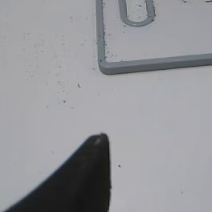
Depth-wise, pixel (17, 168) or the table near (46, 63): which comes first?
pixel (17, 168)
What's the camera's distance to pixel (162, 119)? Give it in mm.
382
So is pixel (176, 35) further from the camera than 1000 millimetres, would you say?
No
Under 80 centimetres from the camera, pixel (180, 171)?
Yes
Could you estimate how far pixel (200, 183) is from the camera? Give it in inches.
13.5
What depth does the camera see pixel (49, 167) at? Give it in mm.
373
